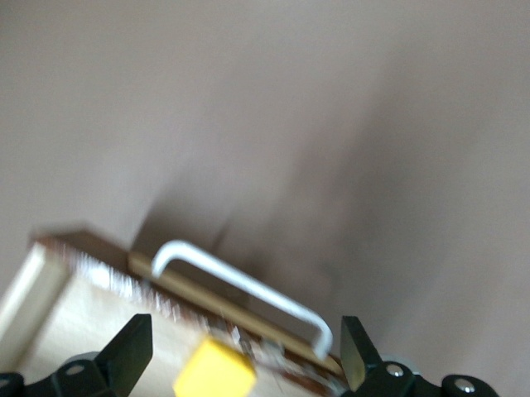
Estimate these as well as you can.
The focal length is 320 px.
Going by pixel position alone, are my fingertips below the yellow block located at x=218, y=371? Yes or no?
No
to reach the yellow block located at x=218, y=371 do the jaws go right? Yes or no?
No
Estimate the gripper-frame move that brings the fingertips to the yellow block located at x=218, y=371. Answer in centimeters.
2.9 cm to the left, then 7.9 cm down, then 8.0 cm forward
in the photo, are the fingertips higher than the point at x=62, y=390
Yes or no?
Yes
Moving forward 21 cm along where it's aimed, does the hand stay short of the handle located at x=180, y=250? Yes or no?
No
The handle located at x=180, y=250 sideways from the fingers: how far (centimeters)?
6.8 cm to the left
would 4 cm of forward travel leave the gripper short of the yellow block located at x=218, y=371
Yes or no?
Yes
